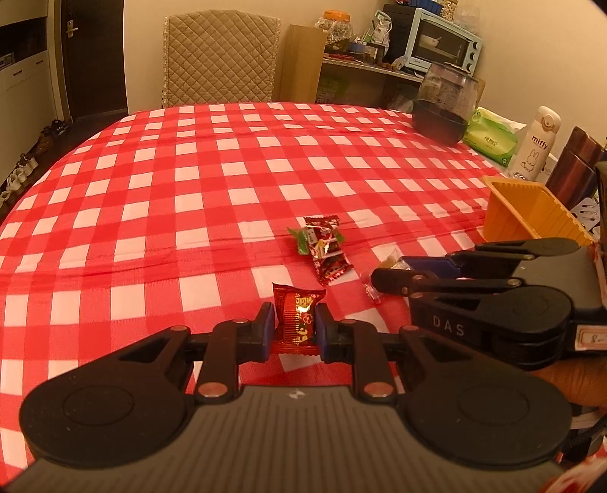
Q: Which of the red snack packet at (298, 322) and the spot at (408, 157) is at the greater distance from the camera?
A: spot at (408, 157)
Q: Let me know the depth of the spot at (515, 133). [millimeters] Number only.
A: 484
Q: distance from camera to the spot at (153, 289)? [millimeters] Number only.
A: 187
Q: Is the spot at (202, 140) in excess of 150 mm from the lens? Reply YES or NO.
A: YES
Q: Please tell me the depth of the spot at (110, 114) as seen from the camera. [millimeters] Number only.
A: 2167
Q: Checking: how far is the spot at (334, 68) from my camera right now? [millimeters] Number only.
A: 1196
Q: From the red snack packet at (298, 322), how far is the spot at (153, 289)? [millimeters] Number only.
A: 116
